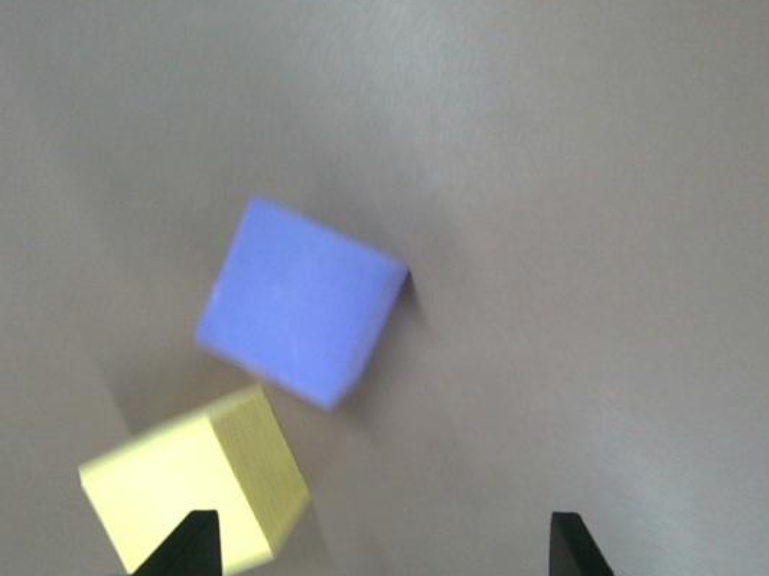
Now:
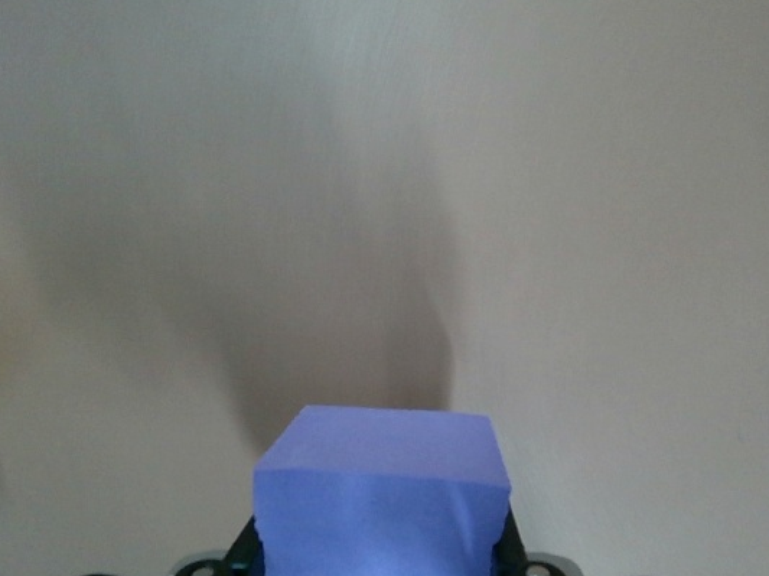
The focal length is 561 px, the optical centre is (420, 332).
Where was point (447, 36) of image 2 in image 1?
[593, 178]
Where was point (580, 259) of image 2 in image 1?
[727, 318]
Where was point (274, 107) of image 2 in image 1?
[476, 256]
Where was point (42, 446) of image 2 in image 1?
[349, 521]
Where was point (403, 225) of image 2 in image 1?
[583, 320]
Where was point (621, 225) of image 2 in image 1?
[756, 286]
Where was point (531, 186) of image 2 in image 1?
[677, 272]
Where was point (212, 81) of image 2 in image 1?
[431, 248]
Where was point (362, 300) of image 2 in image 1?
[561, 380]
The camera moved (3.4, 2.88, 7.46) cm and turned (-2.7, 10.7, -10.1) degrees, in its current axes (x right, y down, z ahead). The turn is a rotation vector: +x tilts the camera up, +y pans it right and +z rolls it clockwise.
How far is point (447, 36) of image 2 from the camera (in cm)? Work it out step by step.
In image 1: (593, 178)
Lens distortion: small
Without the rotation = (593, 178) rotated by (2.7, -10.7, 10.1) degrees = (511, 179)
Disparity in y = 179 - 36 = 143 px
Pixels from centre = 179 - 332 = -153 px
Depth = (focal length · move down - pixels from centre · move ahead) / disparity = (561 · 2.88 - (-153) · 7.46) / 143 = (1615.68 - (-1141.38)) / 143 = 2757.06 / 143 = 19.3 cm
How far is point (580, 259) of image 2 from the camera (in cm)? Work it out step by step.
In image 1: (727, 318)
Lens distortion: small
Without the rotation = (727, 318) rotated by (2.7, -10.7, 10.1) degrees = (603, 335)
Disparity in y = 335 - 259 = 76 px
Pixels from centre = 335 - 332 = 3 px
Depth = (focal length · move down - pixels from centre · move ahead) / disparity = (561 · 2.88 - 3 · 7.46) / 76 = (1615.68 - 22.38) / 76 = 1593.3 / 76 = 21.0 cm
